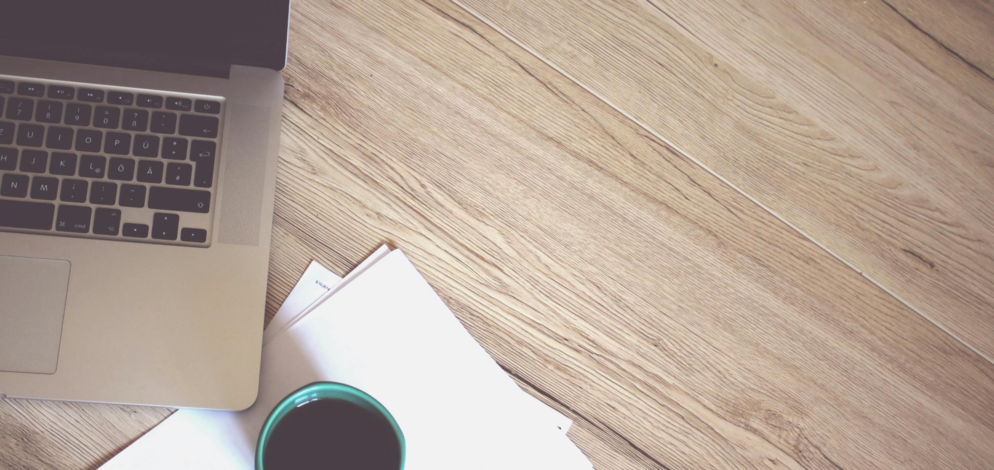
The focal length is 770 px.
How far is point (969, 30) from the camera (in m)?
0.60
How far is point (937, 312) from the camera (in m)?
0.58
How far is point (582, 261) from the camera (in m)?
0.55
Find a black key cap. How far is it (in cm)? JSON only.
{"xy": [179, 199], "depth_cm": 48.4}
